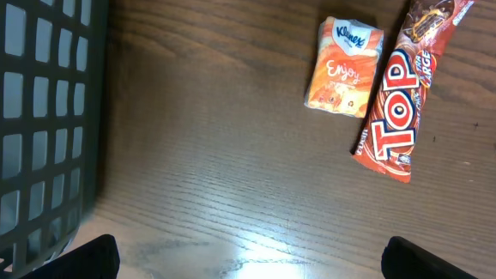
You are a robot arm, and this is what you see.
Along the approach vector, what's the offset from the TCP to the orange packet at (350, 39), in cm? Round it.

17 cm more.

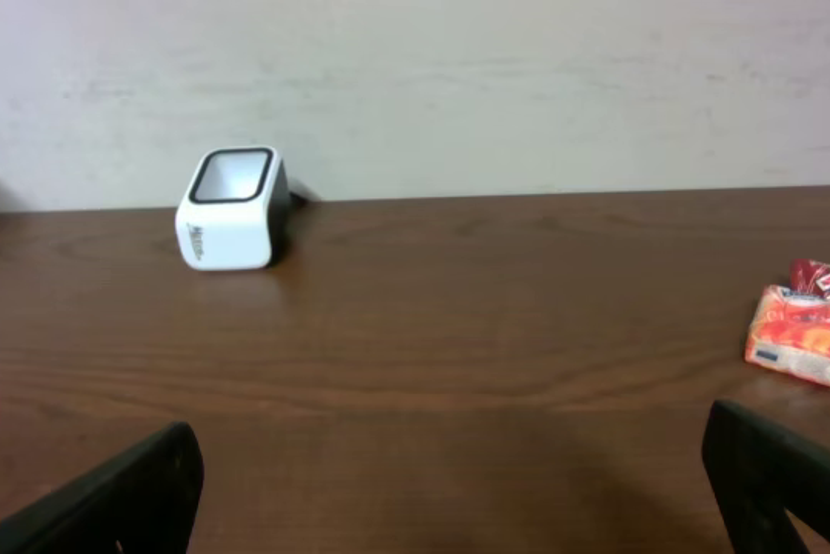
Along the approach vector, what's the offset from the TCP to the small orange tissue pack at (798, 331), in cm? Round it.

22 cm more.

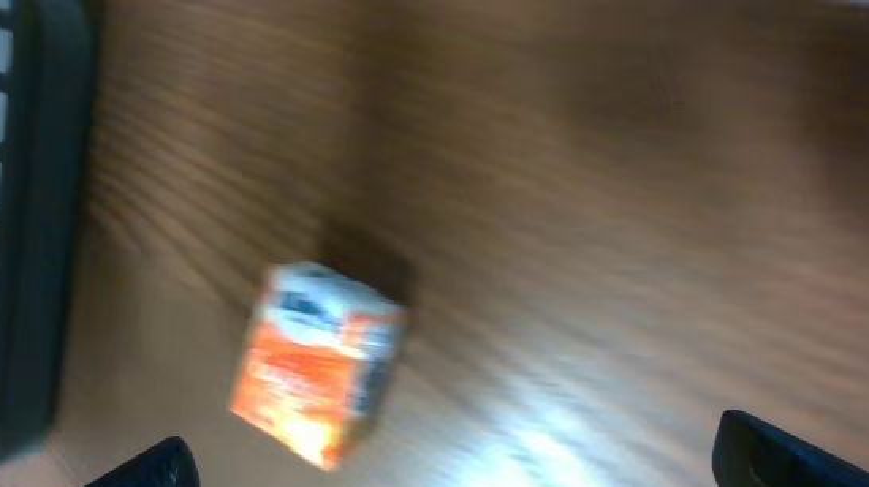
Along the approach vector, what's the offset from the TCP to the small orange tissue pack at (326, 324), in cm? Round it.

11 cm more.

